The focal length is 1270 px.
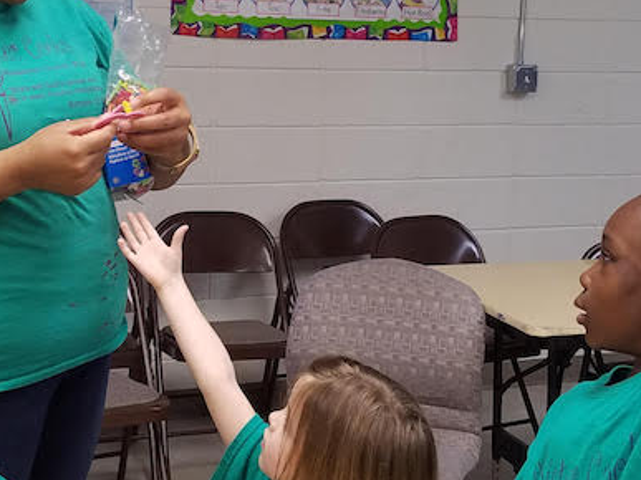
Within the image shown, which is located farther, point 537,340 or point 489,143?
point 489,143

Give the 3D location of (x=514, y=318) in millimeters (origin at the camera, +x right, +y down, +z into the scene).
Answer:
(538, 218, 3521)

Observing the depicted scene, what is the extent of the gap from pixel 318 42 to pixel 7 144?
131 inches

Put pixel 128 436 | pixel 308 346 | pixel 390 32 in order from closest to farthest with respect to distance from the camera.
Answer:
pixel 308 346 < pixel 128 436 < pixel 390 32

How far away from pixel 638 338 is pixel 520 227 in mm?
3879

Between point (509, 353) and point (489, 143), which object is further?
point (489, 143)

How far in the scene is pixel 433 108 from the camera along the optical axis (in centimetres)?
513

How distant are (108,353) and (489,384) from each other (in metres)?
3.61

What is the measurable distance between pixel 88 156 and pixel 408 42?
357 cm

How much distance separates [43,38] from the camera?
69.8 inches

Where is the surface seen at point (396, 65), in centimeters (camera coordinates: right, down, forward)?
(30, -70, 506)

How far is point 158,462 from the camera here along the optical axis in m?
3.94

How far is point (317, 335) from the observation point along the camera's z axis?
10.6ft

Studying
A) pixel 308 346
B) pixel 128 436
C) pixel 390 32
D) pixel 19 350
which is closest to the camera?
pixel 19 350

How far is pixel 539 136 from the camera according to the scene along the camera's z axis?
5321 mm

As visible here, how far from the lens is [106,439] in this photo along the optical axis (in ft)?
14.0

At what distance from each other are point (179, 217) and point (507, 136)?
1.45 meters

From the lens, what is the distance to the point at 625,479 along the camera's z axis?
4.76 feet

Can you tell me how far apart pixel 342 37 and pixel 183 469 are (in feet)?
5.79

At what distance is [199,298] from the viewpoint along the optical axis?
4898mm

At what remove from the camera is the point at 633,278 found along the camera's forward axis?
1501mm

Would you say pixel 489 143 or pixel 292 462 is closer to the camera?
pixel 292 462

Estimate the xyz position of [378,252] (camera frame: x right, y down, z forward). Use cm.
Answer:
(21, 5, 469)
